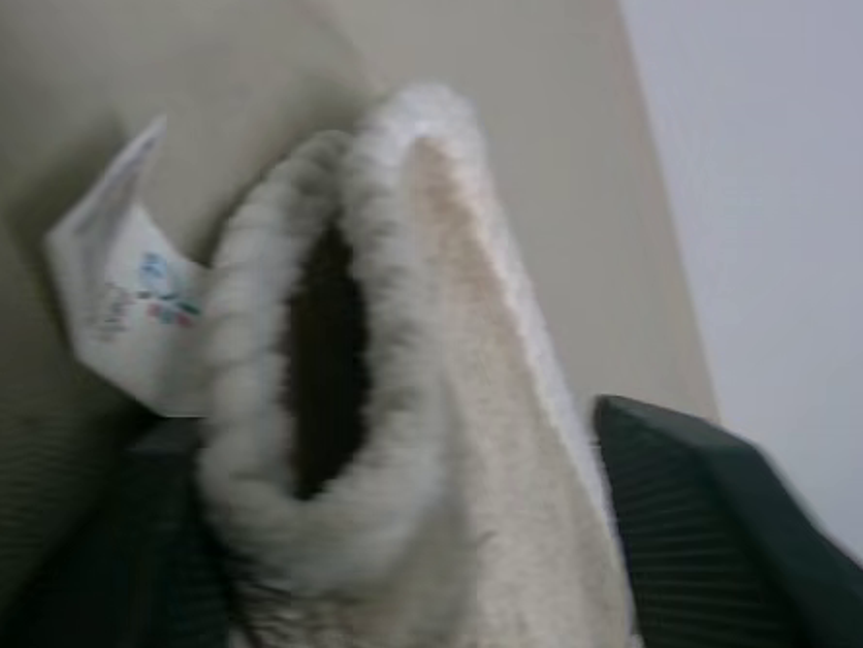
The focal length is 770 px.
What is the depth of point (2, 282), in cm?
7.7
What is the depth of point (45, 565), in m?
0.072
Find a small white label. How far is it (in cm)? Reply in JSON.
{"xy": [128, 288], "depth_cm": 8.4}
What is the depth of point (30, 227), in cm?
7.9
